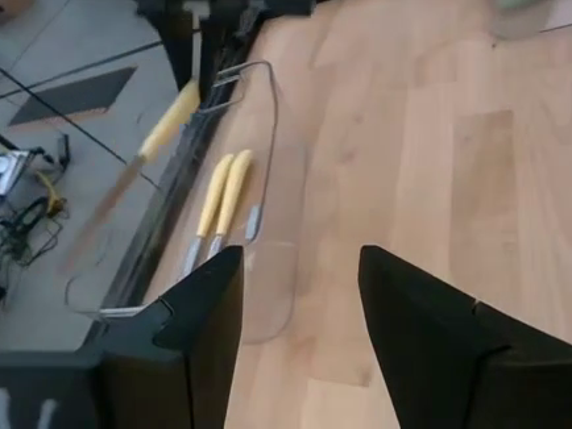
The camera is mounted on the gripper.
Tell me whether the yellow-handled utensil near (241, 163) sits left of the fingers. Return JSON.

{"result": true}

Forward distance along the approach axis, fingertips to the yellow-handled utensil near (241, 163)? Measure in millimetres. Return JSON.

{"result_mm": 380}

